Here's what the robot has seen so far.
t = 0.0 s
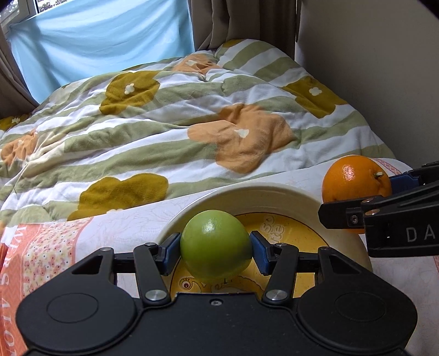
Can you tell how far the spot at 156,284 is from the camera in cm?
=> 6.7 centimetres
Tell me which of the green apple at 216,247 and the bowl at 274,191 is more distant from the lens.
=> The bowl
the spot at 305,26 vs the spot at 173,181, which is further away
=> The spot at 305,26
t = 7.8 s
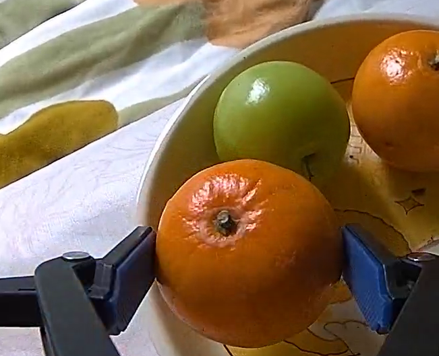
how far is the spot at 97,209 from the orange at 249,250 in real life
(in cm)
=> 12.8 centimetres
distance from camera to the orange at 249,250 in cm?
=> 12.7 centimetres
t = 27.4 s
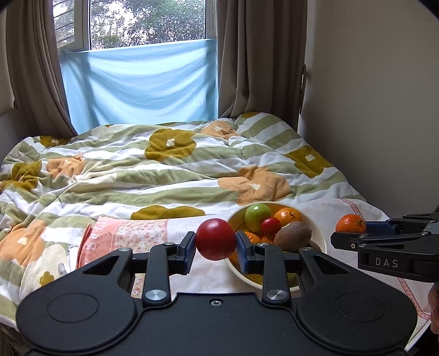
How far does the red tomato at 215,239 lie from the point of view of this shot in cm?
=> 13.7 centimetres
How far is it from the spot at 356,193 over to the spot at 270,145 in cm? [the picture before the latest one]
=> 5.3 centimetres
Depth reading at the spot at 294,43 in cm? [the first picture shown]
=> 93.8 centimetres
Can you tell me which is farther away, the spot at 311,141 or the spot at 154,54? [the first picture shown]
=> The spot at 154,54
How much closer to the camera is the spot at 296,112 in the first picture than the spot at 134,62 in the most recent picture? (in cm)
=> 57.3 centimetres
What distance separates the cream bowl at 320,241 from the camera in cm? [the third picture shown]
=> 34.1 centimetres
